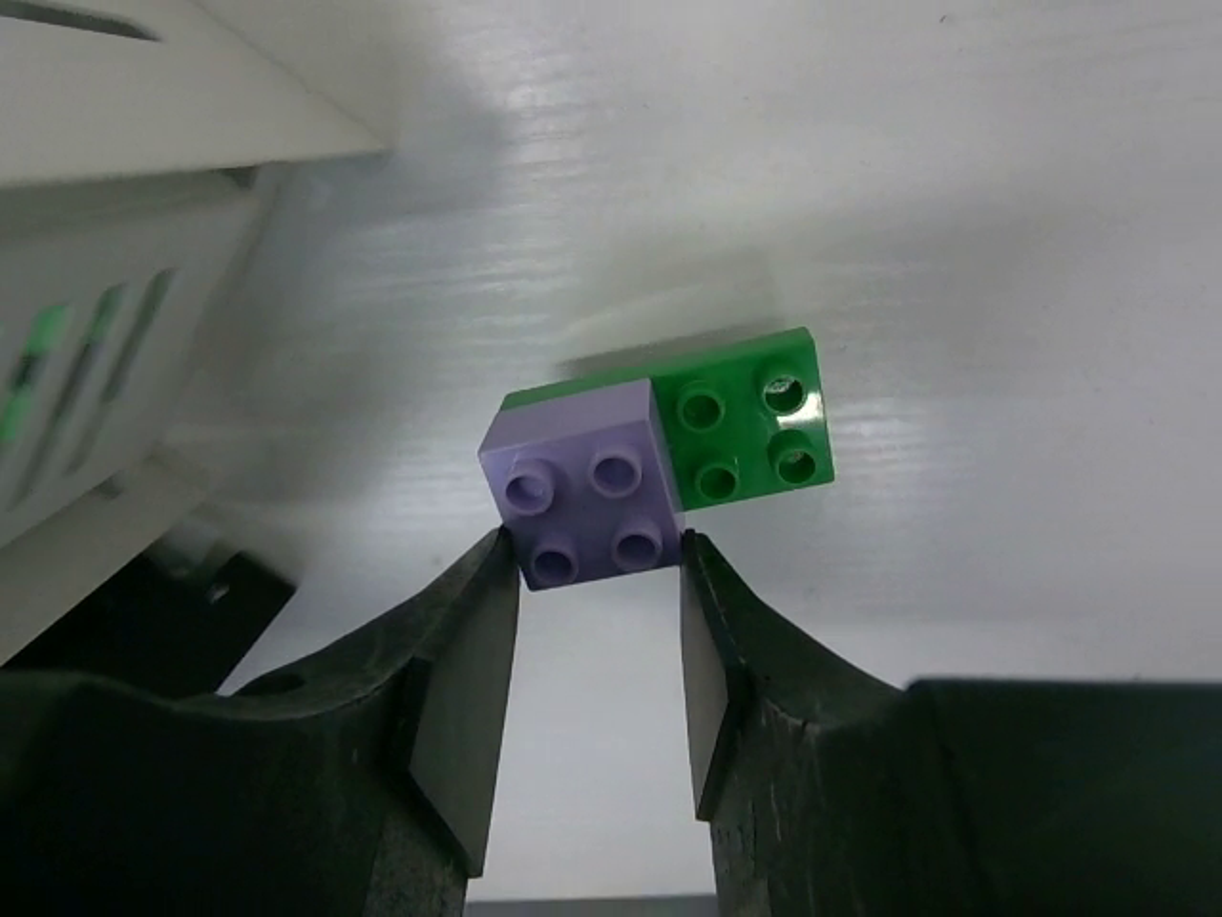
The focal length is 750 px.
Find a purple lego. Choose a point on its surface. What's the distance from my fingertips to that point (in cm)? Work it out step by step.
Where the fingertips would meet: pixel (598, 549), depth ~ 14.9 cm
Purple lego: pixel (575, 463), depth ~ 13.2 cm
Ahead = object depth - fingertip depth = 13.2 - 14.9 = -1.7 cm
Right of the fingertips ~ -0.3 cm
Down from the fingertips ~ -1.7 cm
Distance = sqrt(ahead**2 + right**2 + down**2) = sqrt((-1.7)**2 + (-0.3)**2 + (-1.7)**2) = 2.4 cm
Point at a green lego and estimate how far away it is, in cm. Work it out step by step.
Location: (739, 405)
Edges: (655, 364), (688, 509)
Size in pixels = sqrt((688 - 655)**2 + (509 - 364)**2) = 149 px
Physical size ~ 3.1 cm
Distance = focal length * physical size / size in pixels = 750 * 3.1 / 149 = 15.6 cm
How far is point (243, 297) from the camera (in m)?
0.174
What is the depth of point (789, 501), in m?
0.187
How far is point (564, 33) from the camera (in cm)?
14.7
